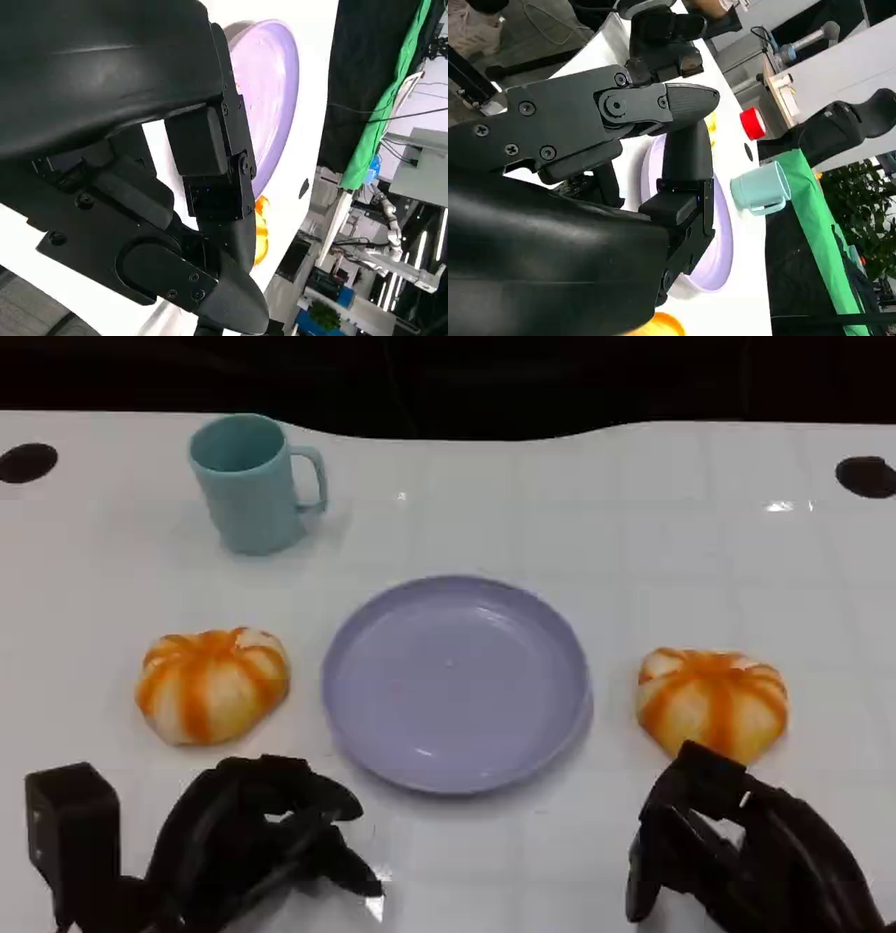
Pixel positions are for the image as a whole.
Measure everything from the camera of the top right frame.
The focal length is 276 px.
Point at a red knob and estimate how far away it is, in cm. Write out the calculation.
Position in the image: (753, 122)
Opposite edges: (746, 109), (759, 139)
Size in the image = √((759 - 746)² + (139 - 109)²) = 33 px
Actual size ≈ 9.6 cm
Depth = focal length · actual size / size in the image = 276 · 9.6 / 33 = 80.3 cm
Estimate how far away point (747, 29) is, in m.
2.207
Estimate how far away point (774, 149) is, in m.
1.445
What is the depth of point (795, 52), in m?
1.975
